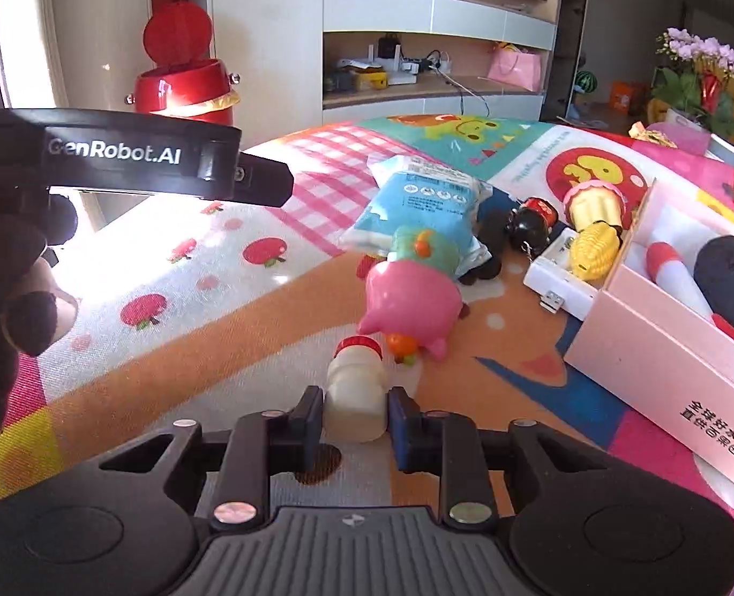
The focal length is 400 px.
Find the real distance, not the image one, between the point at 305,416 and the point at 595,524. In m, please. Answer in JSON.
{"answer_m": 0.077}
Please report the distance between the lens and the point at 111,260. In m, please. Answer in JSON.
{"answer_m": 0.252}
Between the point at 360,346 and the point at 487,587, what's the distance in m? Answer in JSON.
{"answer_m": 0.121}
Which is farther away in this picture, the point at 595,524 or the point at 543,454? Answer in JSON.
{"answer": "point at 543,454"}
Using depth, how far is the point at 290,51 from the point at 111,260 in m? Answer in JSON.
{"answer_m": 1.339}
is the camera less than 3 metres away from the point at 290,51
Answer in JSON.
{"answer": true}
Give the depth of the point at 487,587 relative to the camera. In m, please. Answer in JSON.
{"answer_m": 0.040}
